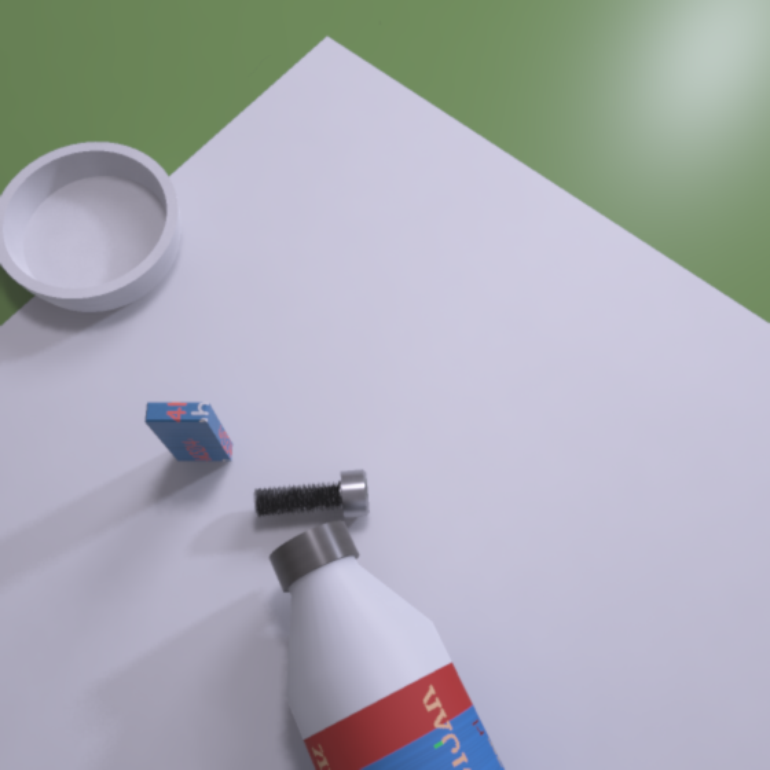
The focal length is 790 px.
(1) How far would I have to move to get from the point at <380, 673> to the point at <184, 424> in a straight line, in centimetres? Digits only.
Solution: 11.0
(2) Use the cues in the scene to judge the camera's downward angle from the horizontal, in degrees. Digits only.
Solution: 68
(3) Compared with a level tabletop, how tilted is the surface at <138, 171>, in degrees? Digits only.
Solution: 80
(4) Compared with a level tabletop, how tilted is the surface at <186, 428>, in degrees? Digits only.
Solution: 89
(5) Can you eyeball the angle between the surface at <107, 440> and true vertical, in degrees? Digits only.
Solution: 90
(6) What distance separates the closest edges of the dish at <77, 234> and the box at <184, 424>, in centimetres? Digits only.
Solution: 6.8
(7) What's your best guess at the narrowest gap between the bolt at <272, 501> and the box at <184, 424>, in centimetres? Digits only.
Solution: 1.8
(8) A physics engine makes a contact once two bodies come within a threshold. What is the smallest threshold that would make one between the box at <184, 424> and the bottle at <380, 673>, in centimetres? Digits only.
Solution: 4.9
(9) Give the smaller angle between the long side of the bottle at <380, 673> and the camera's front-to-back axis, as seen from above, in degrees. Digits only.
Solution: 27
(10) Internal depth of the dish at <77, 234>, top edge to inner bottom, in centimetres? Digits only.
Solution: 1.5
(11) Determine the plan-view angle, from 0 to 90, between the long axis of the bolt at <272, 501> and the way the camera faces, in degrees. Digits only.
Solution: 84
